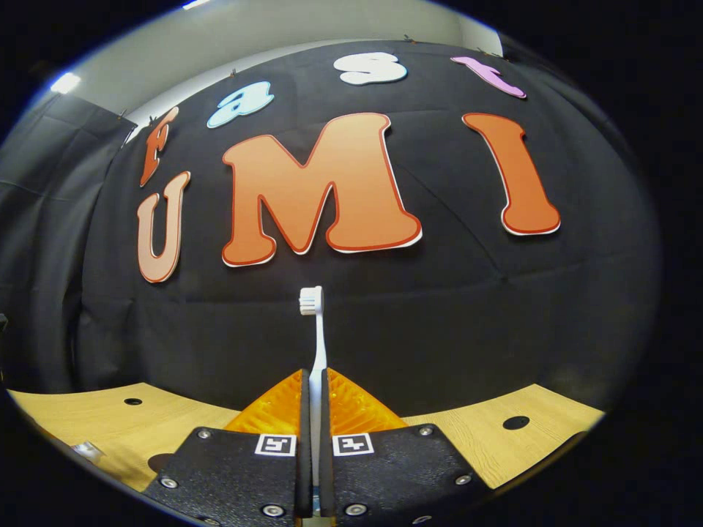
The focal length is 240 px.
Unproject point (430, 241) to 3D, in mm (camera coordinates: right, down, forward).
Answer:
(132, -40, 369)

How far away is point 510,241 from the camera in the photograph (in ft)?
1.129

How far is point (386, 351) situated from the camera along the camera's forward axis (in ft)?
1.234

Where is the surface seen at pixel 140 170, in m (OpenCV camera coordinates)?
(-0.777, -0.430, 0.547)

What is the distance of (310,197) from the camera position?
398 mm

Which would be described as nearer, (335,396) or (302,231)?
(335,396)

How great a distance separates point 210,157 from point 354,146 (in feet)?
1.201

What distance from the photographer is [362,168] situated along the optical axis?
384 mm

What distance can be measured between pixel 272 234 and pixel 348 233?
14.3cm

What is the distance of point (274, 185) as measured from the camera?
0.411 metres

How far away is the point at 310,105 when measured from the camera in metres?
0.415

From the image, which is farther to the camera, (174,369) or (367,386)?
(174,369)

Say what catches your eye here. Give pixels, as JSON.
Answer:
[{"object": "thin white toothbrush", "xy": [321, 350]}]

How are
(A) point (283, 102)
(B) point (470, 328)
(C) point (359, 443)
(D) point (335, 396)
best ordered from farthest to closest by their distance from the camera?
(A) point (283, 102) → (B) point (470, 328) → (D) point (335, 396) → (C) point (359, 443)

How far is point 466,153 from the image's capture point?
1.169ft

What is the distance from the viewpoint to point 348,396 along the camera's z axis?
0.344 feet

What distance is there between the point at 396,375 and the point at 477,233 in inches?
12.24

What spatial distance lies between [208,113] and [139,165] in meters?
0.409
